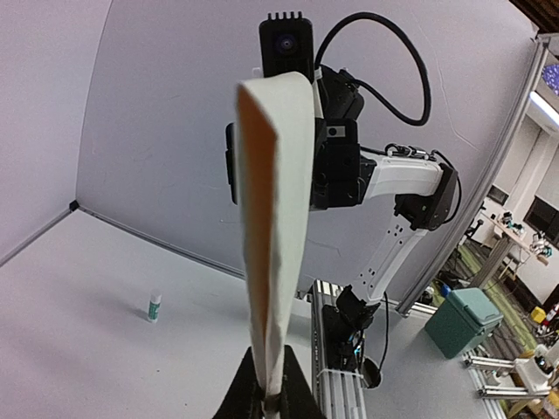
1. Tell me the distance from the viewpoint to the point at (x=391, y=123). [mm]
Around 629 millimetres.
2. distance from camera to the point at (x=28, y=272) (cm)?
Estimated at 47.6 centimetres.
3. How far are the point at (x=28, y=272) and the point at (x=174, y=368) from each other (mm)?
Estimated: 375 millimetres.
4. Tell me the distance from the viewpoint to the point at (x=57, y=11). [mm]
Roughly 391 millimetres.
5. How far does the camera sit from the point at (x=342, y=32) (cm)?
I'd say 55.4 centimetres.
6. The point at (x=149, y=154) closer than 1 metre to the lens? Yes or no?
yes
